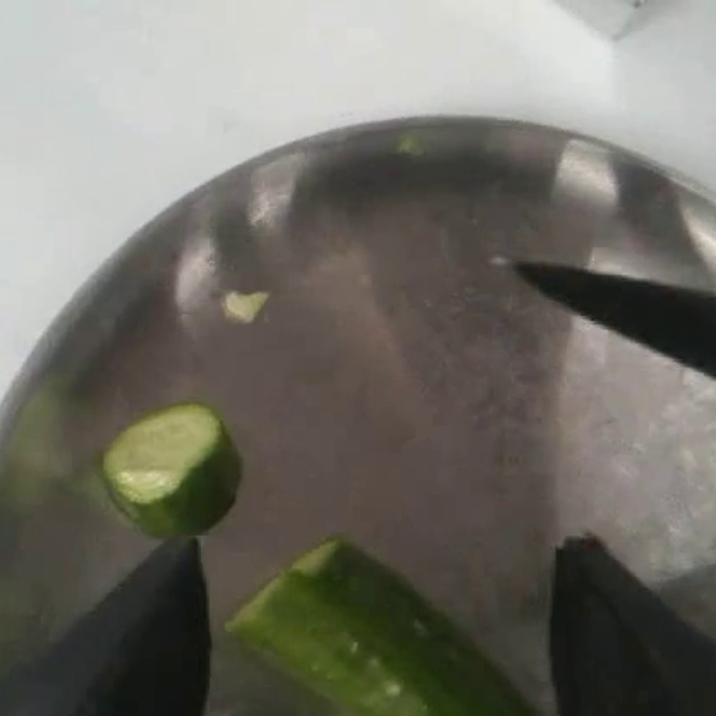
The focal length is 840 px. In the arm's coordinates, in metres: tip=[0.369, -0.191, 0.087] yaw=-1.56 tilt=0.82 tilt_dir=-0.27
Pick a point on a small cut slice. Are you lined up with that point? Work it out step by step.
Small cut slice: at (172, 469)
Spot straight below the gripper: (312, 636)
Gap right in the image: about -0.028 m
Gap up in the image: about 0.032 m
Image right, in the arm's axes = (cos(yaw), sin(yaw)) = (cos(-1.56), sin(-1.56)) = (0.011, -1.000)
Image up, in the arm's axes = (-sin(yaw), cos(yaw)) = (1.000, 0.011)
Move = gap right * image right + gap up * image up = -0.028 * (0.011, -1.000) + 0.032 * (1.000, 0.011) = (0.032, 0.028) m
Goal = tip + move = (0.369, -0.191) + (0.032, 0.028) = (0.401, -0.163) m
Distance to move = sqrt(0.032^2 + 0.028^2) = 0.043 m
Lined up (within 0.02 m)? 0.043 >= 0.02, so no
